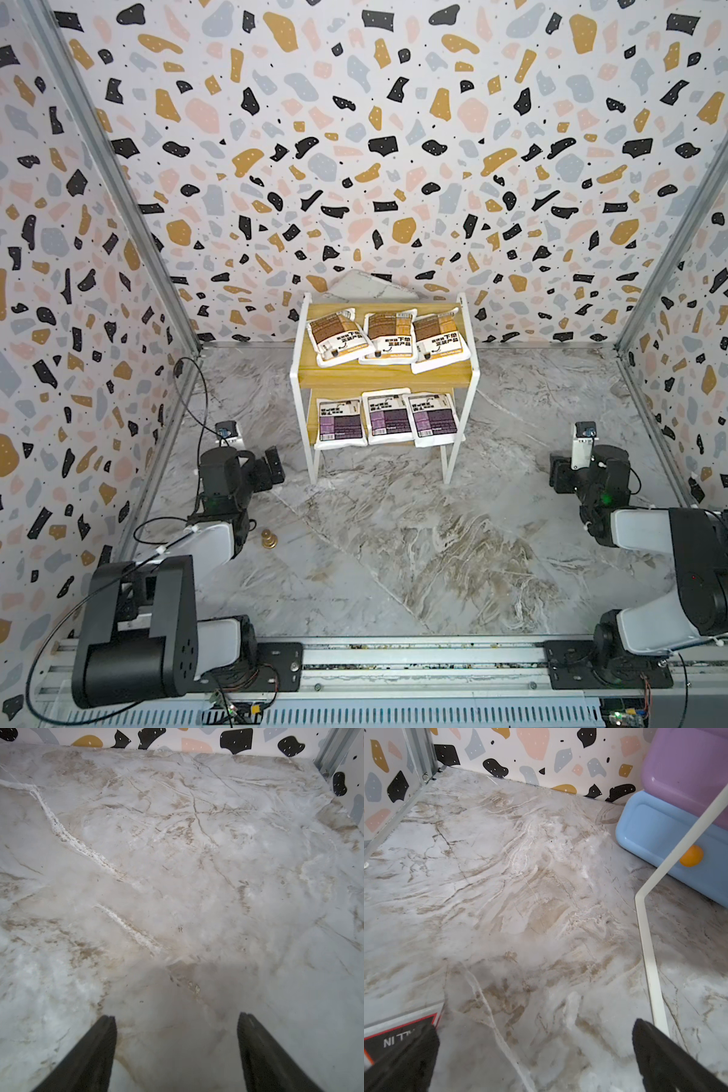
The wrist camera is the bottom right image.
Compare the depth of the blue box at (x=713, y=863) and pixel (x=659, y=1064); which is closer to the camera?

Pixel (x=659, y=1064)

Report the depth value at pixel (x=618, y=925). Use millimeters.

240 mm

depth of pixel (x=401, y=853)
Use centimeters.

25 cm

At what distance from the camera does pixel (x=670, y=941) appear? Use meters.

0.24 m

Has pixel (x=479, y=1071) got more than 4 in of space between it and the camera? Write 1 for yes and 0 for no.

1

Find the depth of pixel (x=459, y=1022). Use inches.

6 in

